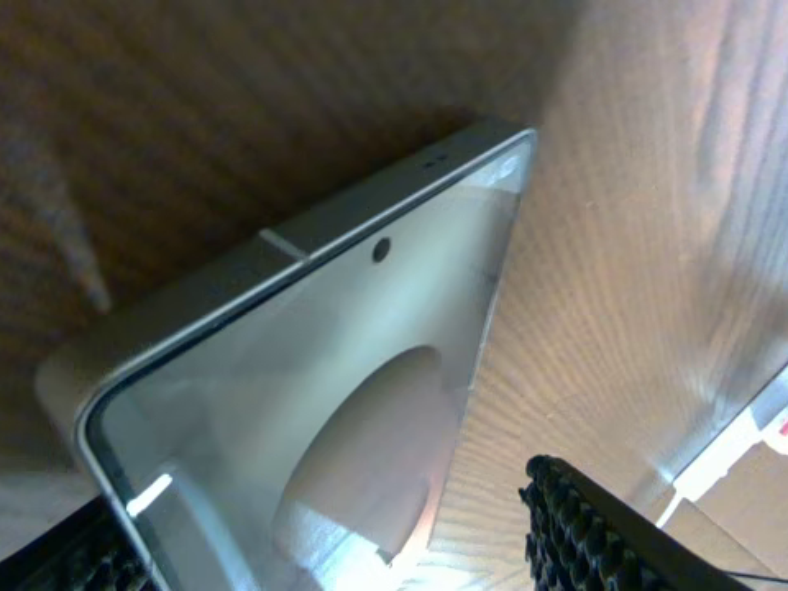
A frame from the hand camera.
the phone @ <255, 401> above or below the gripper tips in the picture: Above.
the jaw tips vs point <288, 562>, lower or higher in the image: Higher.
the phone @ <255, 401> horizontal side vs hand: Left.
